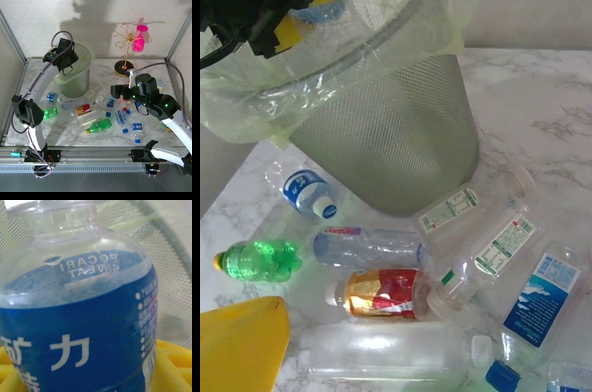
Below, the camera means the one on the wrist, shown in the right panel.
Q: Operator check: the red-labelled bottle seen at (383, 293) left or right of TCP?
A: left
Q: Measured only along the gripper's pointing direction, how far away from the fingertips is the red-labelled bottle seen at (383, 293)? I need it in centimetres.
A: 24.3 cm
